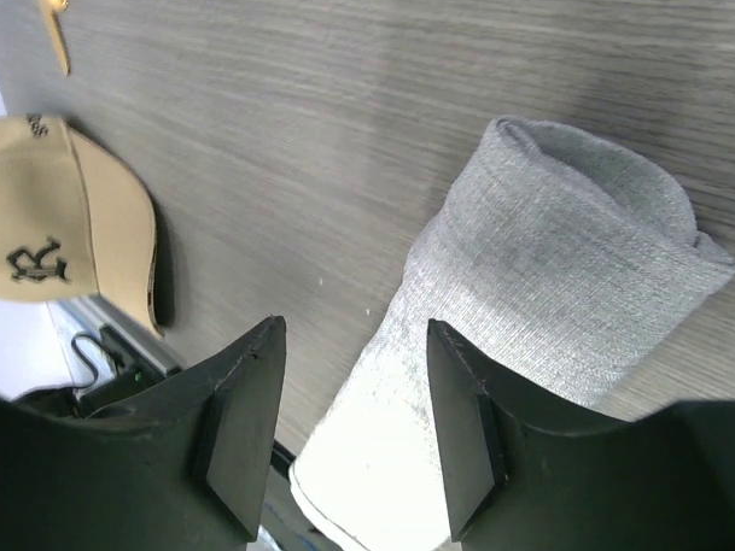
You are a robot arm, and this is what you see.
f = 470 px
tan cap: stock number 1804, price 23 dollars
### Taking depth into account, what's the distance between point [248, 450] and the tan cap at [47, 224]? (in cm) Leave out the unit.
36.6

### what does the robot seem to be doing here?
folding or picking up a cloth

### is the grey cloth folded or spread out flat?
it's folded up into a long shape.

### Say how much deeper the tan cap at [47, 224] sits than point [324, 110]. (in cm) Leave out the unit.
15.4

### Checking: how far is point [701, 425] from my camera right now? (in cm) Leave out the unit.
3.4

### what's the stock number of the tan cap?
the tan cap's stock number is 1804.

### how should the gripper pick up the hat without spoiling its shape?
pinch it lightly by the edge of the brim and don't squash the crown.

